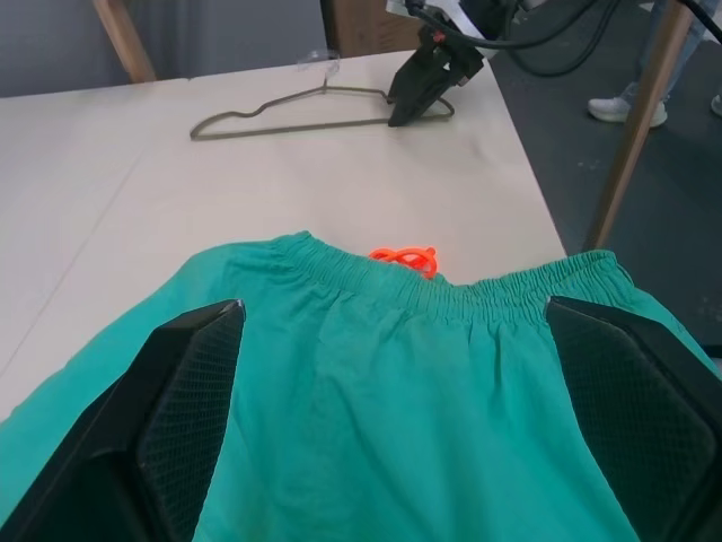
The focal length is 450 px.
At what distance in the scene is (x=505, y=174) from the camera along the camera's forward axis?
1.199 ft

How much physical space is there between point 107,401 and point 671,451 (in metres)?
0.082

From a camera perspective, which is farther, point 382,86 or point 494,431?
point 382,86

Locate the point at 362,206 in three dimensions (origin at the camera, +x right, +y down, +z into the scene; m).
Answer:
(0.002, -0.056, 0.359)

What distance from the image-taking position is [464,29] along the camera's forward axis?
1.167 ft

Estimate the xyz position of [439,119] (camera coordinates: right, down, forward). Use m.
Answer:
(0.077, -0.154, 0.435)

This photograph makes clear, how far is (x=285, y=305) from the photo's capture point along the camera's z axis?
0.274 meters

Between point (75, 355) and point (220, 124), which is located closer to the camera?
point (75, 355)

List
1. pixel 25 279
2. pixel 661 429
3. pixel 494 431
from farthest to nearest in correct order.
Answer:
pixel 25 279
pixel 494 431
pixel 661 429

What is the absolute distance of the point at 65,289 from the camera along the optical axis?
333mm

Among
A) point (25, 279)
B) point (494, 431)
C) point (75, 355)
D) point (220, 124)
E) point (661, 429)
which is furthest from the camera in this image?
point (220, 124)

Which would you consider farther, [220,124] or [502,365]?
[220,124]

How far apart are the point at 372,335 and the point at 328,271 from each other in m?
0.062

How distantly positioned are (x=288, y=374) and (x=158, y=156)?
31.9 centimetres

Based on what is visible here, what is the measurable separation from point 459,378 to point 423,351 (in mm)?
23

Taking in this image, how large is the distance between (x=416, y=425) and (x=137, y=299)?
0.222 metres

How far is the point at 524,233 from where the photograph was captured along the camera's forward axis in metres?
0.316

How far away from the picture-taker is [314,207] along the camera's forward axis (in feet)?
1.199

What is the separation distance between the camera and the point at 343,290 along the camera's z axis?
274 mm

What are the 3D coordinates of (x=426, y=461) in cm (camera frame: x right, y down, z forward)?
(2.9, 8.1, 19.2)

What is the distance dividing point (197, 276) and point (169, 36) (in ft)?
2.406

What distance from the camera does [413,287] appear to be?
26.1 centimetres

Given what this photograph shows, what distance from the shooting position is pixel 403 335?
23.9cm
